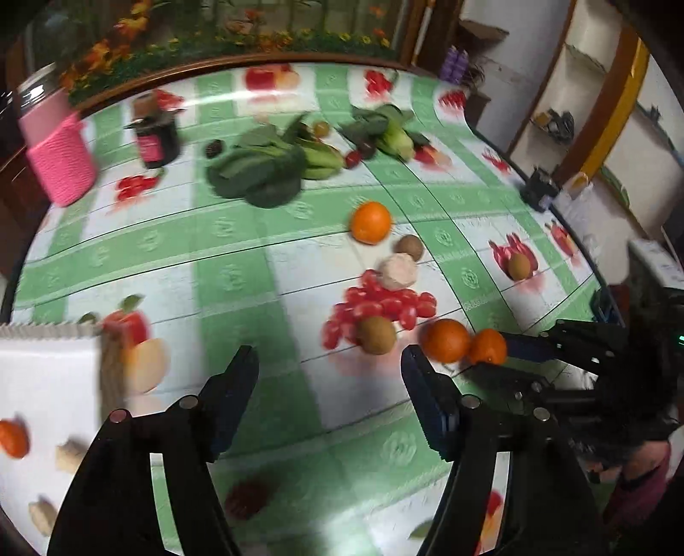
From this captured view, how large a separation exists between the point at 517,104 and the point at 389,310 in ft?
5.524

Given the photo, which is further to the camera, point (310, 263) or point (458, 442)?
point (310, 263)

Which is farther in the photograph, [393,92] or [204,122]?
[393,92]

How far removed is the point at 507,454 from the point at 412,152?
33.6 centimetres

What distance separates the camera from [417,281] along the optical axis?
0.204 metres

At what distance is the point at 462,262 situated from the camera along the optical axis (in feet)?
0.738

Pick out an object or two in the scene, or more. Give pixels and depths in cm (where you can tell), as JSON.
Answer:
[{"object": "white box", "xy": [47, 385]}, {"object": "kiwi", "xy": [376, 335], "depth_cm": 15.8}]

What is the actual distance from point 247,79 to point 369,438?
47.0 cm

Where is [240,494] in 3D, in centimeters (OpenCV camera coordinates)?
(-5.0, 12.1, 10.6)

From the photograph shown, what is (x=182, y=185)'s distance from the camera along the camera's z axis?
230 mm

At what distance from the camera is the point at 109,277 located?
0.162 metres

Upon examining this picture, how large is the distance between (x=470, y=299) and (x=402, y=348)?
8.4 centimetres

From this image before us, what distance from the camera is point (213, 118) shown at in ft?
1.031

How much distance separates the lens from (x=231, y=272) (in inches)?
7.24

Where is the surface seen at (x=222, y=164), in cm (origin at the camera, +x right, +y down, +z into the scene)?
(-10.3, -11.2, 22.3)

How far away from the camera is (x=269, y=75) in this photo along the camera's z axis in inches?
12.47

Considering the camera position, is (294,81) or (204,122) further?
(294,81)

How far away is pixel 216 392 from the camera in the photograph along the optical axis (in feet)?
0.262
